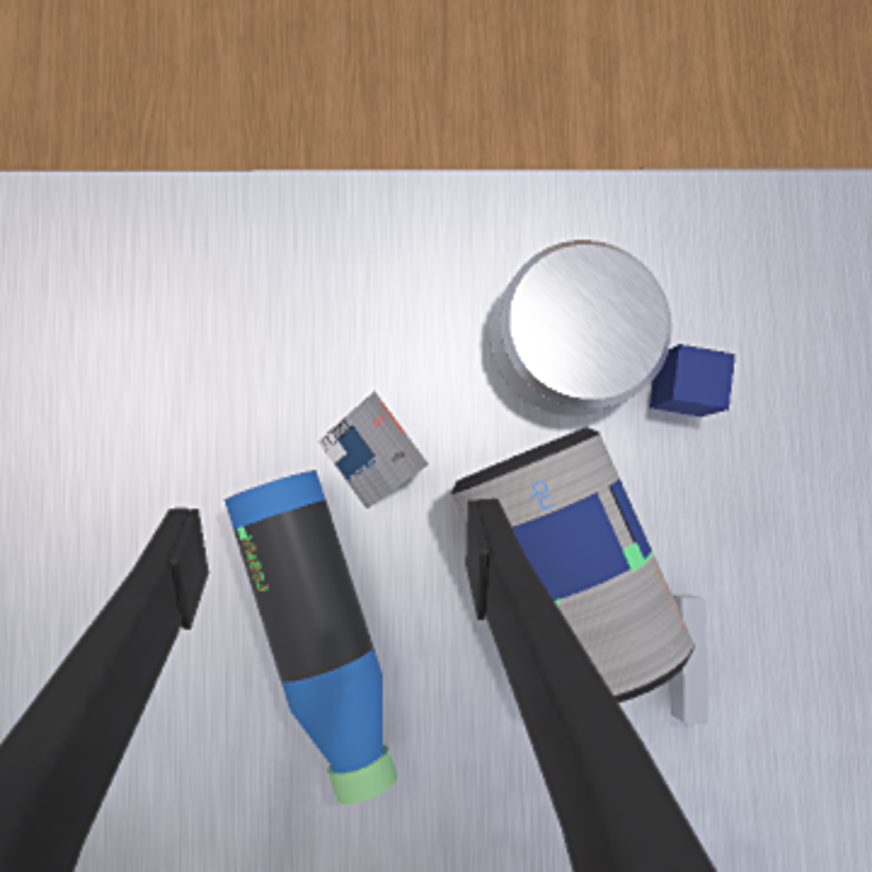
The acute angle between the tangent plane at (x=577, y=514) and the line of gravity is 85 deg.
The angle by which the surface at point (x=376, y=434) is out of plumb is 46 deg.
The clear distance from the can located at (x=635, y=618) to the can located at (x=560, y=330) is 1 centimeter.
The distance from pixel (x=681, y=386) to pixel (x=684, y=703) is 16 centimeters.
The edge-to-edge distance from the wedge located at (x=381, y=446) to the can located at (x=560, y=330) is 6 centimeters.
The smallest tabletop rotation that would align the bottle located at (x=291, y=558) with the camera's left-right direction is 71 deg.
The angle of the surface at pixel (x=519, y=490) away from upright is 66 deg.
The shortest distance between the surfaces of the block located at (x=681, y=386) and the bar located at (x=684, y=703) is 9 centimeters.
